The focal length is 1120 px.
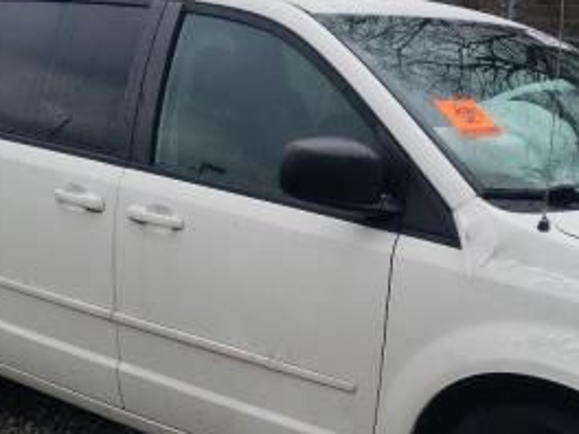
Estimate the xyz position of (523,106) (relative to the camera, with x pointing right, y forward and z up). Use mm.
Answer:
(723, 3441, 344)

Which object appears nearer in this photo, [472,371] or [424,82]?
[472,371]

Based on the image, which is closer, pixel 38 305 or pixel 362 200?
pixel 362 200

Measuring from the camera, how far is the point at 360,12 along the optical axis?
11.9ft

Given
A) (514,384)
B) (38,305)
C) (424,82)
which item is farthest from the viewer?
(38,305)

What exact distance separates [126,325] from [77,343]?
295 millimetres

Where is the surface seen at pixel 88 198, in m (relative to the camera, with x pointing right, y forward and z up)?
(-0.65, 3.81, 0.06)

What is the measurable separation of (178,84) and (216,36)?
198 mm

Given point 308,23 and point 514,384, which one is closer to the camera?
point 514,384

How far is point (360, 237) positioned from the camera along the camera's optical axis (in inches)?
122

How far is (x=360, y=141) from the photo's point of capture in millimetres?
3196

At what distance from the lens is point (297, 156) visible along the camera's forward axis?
3000 millimetres

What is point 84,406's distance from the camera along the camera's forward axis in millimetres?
4050

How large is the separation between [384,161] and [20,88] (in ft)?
5.76

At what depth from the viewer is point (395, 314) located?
9.84ft

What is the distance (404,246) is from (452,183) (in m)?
0.21

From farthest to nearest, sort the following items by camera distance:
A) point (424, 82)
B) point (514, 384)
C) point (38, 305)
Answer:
point (38, 305) → point (424, 82) → point (514, 384)

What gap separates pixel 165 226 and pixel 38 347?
2.83ft

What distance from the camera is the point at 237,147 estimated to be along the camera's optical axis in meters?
3.51

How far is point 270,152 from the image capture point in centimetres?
342

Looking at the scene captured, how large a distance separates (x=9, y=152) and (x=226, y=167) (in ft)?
3.46

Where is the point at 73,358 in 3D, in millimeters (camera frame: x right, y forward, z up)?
(-744, 3974, -495)

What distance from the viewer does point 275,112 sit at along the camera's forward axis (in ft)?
11.4
